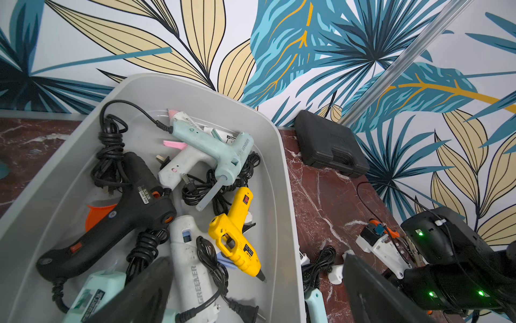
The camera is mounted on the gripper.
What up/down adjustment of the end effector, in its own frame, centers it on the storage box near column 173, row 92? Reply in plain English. You'd move 3.5 centimetres up.
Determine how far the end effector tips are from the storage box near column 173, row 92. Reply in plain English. It measures 39.1 centimetres.
